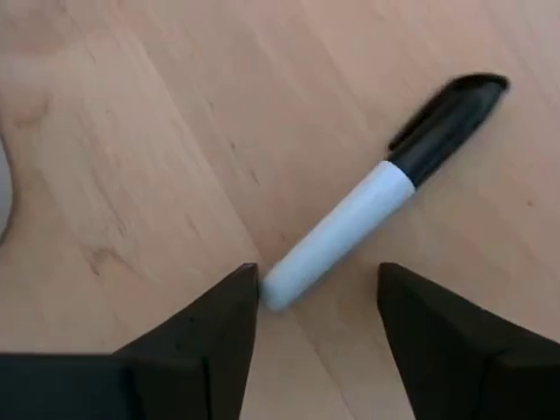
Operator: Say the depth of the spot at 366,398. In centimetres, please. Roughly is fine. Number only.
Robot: 10
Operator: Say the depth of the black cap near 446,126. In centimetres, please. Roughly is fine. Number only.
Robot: 10
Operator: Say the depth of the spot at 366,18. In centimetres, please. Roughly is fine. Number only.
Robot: 11
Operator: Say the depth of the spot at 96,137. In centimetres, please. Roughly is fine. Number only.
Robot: 11
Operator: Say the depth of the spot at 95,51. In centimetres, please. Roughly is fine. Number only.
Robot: 11
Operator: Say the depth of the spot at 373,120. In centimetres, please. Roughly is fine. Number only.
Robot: 10
